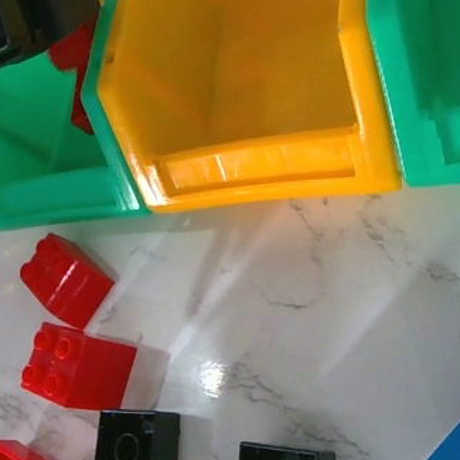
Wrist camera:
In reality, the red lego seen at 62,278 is 34 millimeters wide.
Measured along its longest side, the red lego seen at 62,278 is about 48 millimeters.
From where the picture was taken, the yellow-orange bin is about 306 millimeters away.
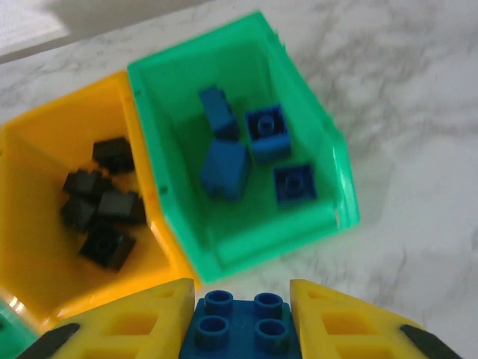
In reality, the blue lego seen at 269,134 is 31 millimeters wide.
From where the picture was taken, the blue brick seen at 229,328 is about 80 millimeters away.
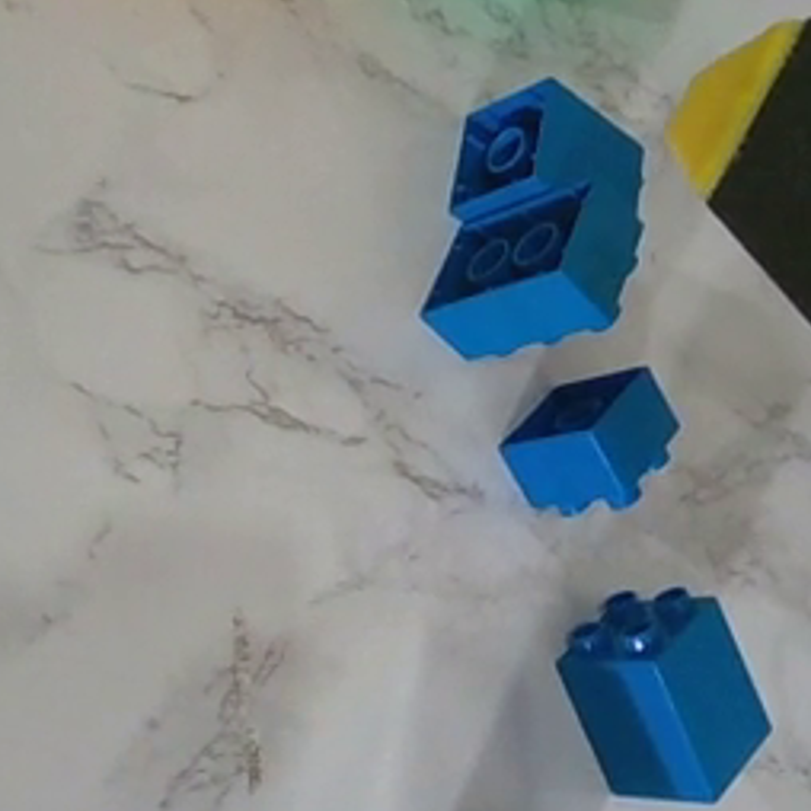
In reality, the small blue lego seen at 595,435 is 42 millimeters wide.
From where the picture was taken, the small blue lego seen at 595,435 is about 299 millimeters away.
